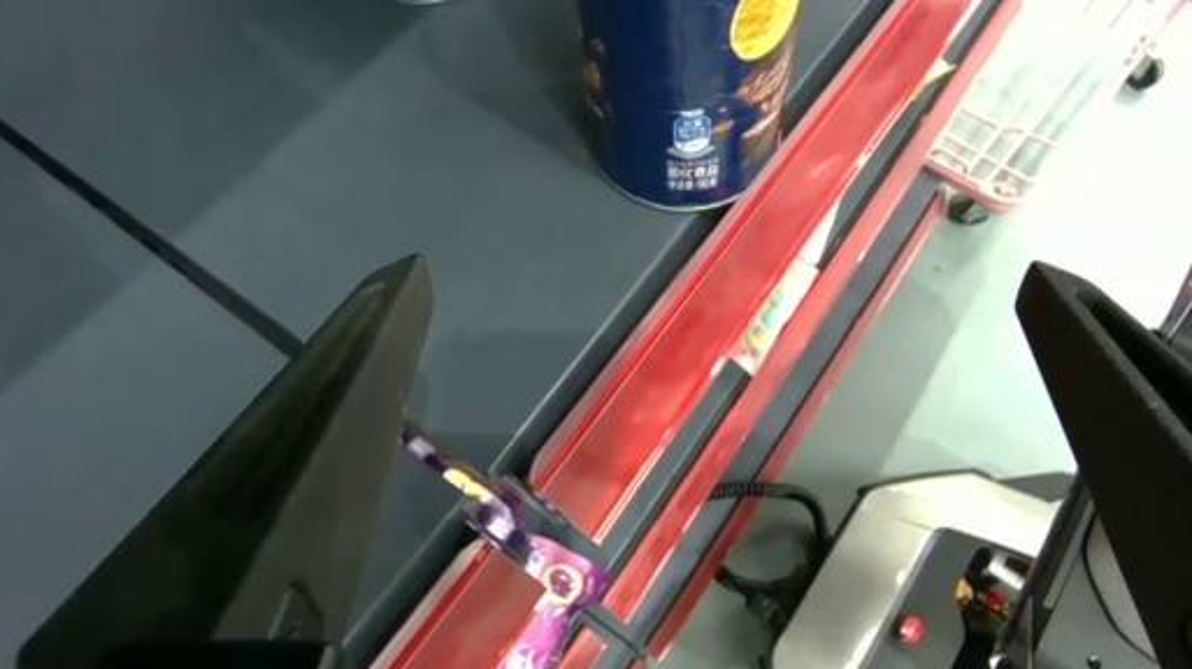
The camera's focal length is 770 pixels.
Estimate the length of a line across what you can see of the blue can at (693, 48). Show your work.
True span ≈ 6.0 cm
Edge pixels: (582, 48), (793, 48)
Span in the image = 793 - 582 = 211 px
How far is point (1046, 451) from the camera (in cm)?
119.0
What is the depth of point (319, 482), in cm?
8.6
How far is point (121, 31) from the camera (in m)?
0.293
